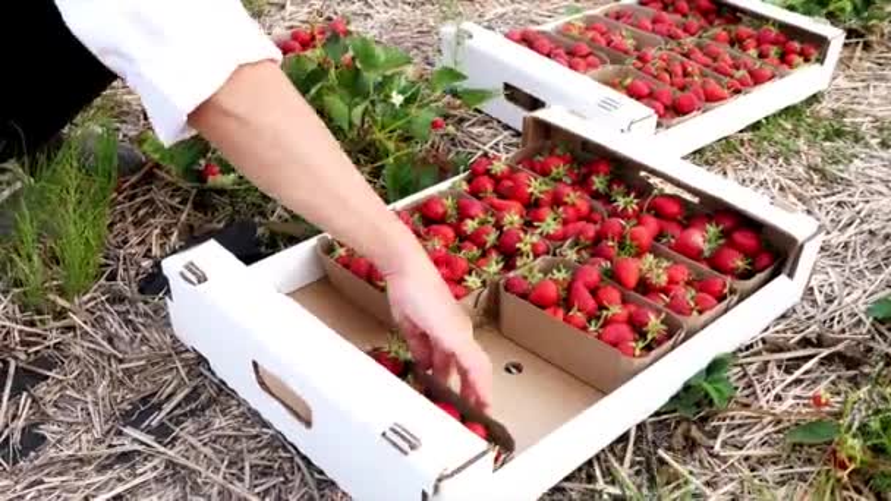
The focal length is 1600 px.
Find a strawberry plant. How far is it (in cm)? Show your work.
Location: (353, 113)
Edge pixels: (142, 139), (491, 95)
Span in the image = √((491 − 142)² + (139 − 95)²) = 352 px
Real span ≈ 40.0 cm
Distance = focal length × real span / span in the image = 1600 × 40.0 / 352 = 181.8 cm
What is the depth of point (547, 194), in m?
1.70
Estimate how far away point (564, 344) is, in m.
1.51
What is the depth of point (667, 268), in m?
1.57
